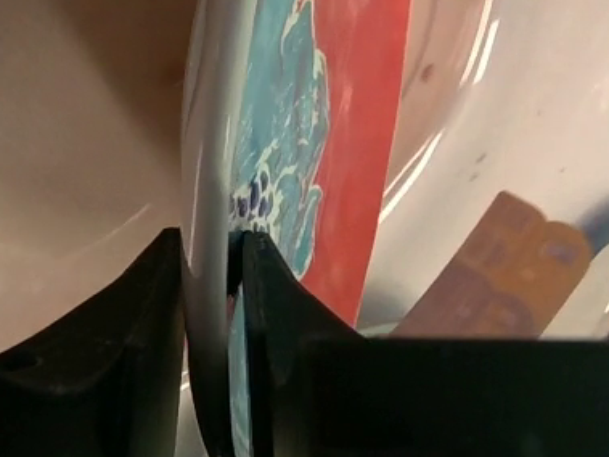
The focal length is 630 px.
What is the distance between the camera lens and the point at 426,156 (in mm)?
329

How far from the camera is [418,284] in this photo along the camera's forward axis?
1.259ft

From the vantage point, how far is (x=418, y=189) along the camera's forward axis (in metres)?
0.338

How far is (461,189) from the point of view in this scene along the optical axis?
363mm

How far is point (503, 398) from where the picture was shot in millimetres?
34

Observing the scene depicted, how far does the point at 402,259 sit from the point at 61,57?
8.99 inches

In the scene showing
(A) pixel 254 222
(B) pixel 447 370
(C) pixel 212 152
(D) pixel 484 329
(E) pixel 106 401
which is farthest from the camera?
(D) pixel 484 329

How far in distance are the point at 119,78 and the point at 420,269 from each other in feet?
0.749

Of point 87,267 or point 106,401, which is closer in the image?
point 106,401

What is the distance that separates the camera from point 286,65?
158mm

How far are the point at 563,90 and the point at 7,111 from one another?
12.43 inches

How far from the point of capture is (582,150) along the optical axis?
43.1 centimetres

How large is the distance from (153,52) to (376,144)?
0.308 feet

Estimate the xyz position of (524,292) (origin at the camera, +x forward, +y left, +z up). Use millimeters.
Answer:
(288, -96, -27)

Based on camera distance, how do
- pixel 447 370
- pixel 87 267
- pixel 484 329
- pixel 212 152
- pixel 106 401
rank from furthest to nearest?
1. pixel 484 329
2. pixel 87 267
3. pixel 212 152
4. pixel 106 401
5. pixel 447 370

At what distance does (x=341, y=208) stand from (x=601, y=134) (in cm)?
27.9

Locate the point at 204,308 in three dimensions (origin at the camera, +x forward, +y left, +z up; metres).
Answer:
(0.113, 0.018, -0.014)

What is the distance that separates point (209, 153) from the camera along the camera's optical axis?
10.7 centimetres

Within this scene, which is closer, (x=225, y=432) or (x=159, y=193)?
(x=225, y=432)

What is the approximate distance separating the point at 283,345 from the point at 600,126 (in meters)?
0.410

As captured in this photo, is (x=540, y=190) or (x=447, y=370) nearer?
(x=447, y=370)

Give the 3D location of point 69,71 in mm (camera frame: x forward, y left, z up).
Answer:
(192, 75, 50)

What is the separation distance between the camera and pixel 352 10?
0.202 meters
